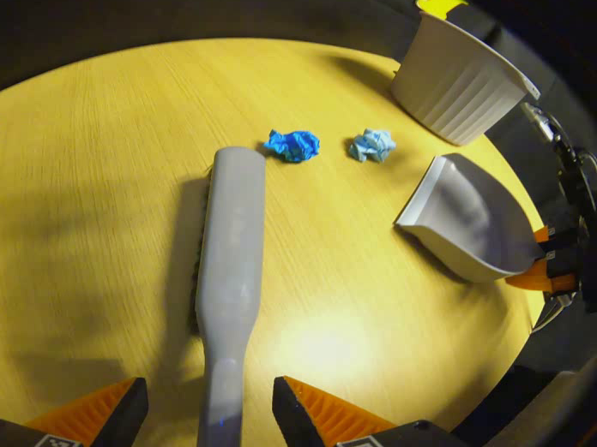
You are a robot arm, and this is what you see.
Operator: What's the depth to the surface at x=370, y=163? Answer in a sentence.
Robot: From the lens, the surface at x=370, y=163 is about 29.4 cm away.
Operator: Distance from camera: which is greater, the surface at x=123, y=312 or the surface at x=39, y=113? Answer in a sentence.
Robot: Between the surface at x=39, y=113 and the surface at x=123, y=312, the one that lies farther from the camera is the surface at x=39, y=113.
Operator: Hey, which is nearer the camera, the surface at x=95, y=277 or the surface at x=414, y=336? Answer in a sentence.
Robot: When the surface at x=95, y=277 and the surface at x=414, y=336 are compared by distance to the camera, the closer is the surface at x=95, y=277.
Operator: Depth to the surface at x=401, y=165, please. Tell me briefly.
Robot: The surface at x=401, y=165 is at a depth of 31.8 cm.
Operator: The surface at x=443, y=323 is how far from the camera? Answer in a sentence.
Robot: Relative to the camera, the surface at x=443, y=323 sits at a depth of 24.2 cm.
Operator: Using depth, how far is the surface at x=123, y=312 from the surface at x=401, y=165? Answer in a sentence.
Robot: Going straight from the surface at x=123, y=312 to the surface at x=401, y=165 covers 33.4 cm.
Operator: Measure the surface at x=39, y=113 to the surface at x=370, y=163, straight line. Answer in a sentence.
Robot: The actual distance between the surface at x=39, y=113 and the surface at x=370, y=163 is close to 37.8 cm.
